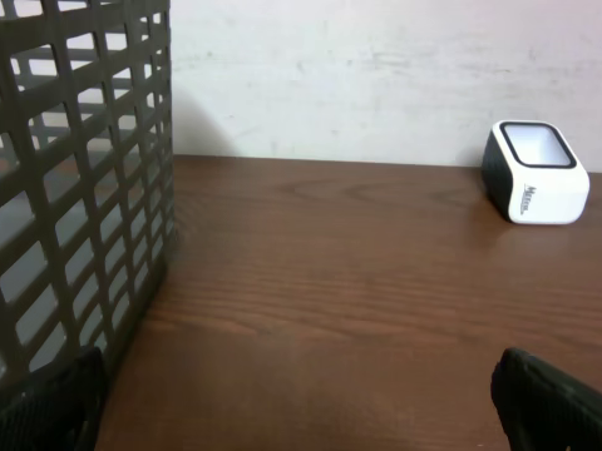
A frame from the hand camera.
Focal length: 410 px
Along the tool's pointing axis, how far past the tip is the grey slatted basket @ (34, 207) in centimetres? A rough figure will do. around 8 centimeters
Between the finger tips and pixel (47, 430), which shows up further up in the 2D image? the finger tips
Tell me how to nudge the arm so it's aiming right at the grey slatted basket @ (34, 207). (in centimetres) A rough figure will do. left 11 centimeters / up 1 centimeter
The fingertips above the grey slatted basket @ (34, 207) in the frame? no
